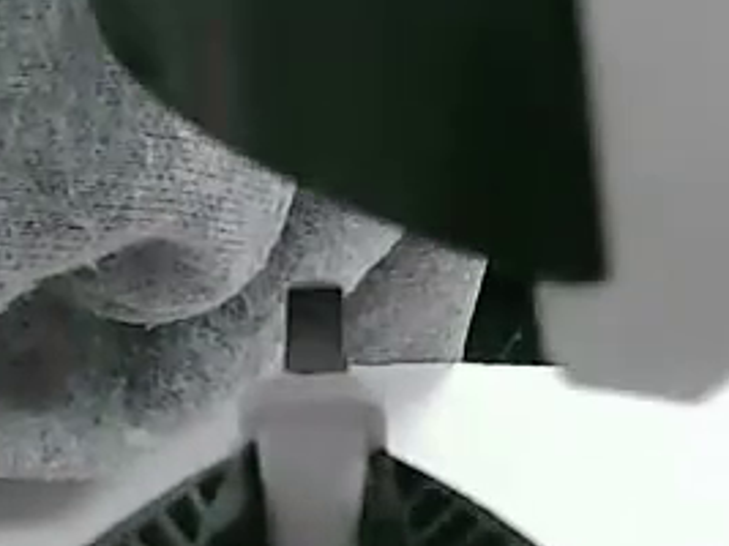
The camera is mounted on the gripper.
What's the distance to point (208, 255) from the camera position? 32.2 centimeters
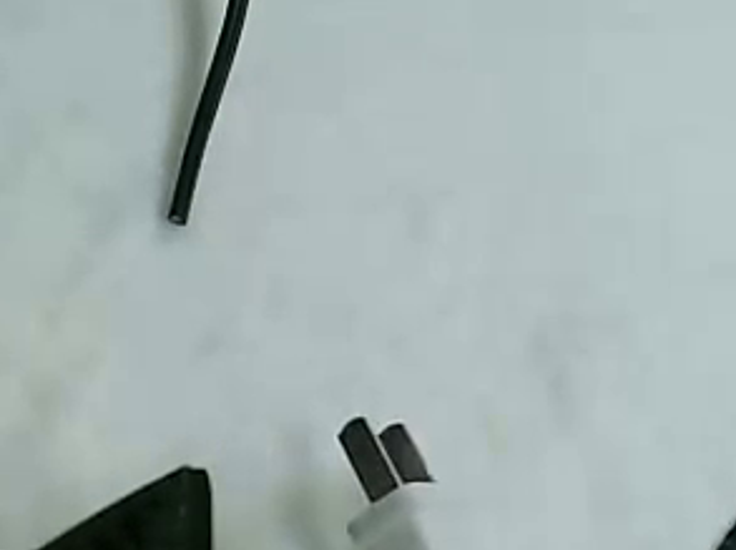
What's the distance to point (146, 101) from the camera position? 22.6 centimeters
